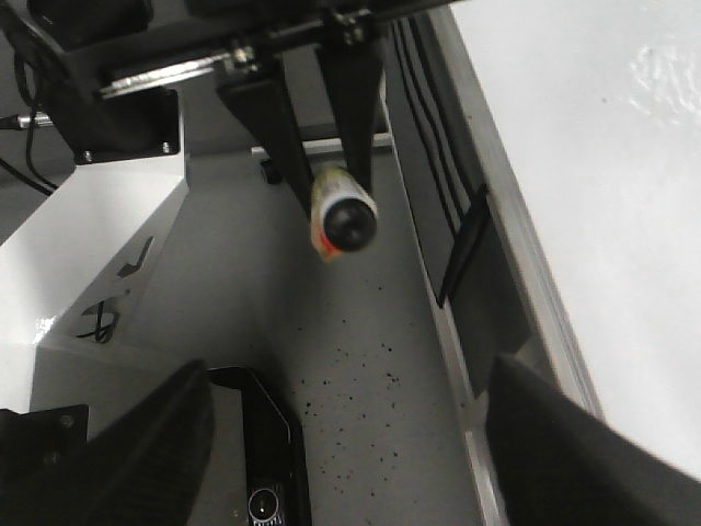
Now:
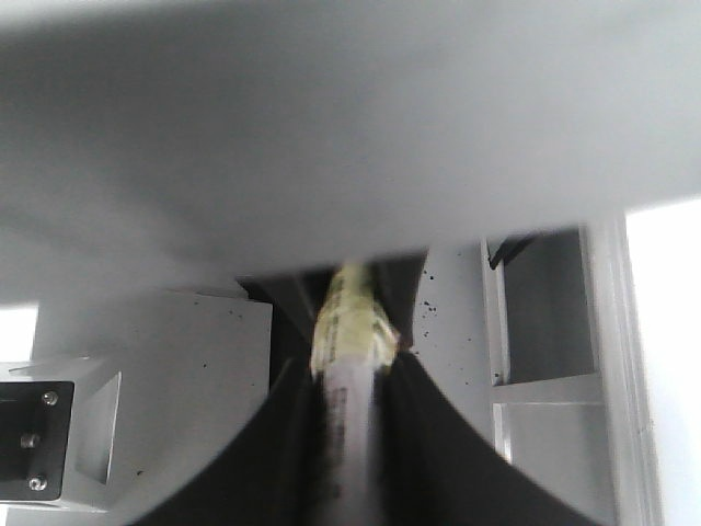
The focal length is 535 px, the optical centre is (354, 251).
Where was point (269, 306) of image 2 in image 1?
[240, 393]
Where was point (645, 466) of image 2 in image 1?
[567, 350]
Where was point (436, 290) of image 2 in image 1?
[396, 362]
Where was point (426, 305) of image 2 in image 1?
[389, 376]
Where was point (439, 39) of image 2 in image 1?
out of view
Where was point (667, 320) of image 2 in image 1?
[558, 242]
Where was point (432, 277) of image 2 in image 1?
[390, 350]
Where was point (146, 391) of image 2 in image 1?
hidden
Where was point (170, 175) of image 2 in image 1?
out of view
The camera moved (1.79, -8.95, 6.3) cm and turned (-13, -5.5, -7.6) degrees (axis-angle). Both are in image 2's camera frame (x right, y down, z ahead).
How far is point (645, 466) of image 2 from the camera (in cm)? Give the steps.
In image 1: (567, 350)
Lens distortion: small
With the camera's turn undone = (567, 350) rotated by (13, 5.5, 7.6) degrees = (616, 261)
Parallax in y = 261 − 466 = -205 px
Pixels from centre = 261 − 251 = 10 px
Depth = (focal length × move down − pixels from centre × move ahead) ÷ parallax = (535 × (-8.95) − 10 × 6.3) ÷ (-205) = (-4788.25 − 63) ÷ (-205) = -4851.25 ÷ (-205) = 23.7 cm
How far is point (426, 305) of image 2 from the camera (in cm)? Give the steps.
In image 1: (389, 376)
Lens distortion: small
With the camera's turn undone = (389, 376) rotated by (13, 5.5, 7.6) degrees = (431, 260)
Parallax in y = 260 − 305 = -45 px
Pixels from centre = 260 − 251 = 9 px
Depth = (focal length × move down − pixels from centre × move ahead) ÷ parallax = (535 × (-8.95) − 9 × 6.3) ÷ (-45) = (-4788.25 − 56.7) ÷ (-45) = -4844.95 ÷ (-45) = 107.7 cm
